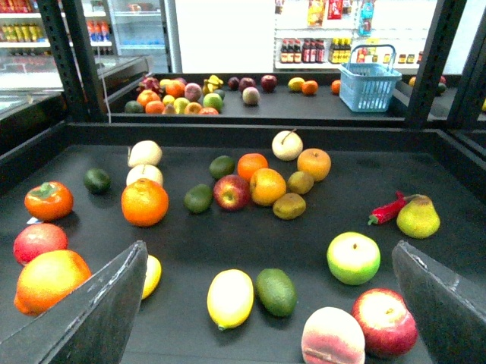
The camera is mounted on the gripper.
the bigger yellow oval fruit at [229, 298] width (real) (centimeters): 7.1
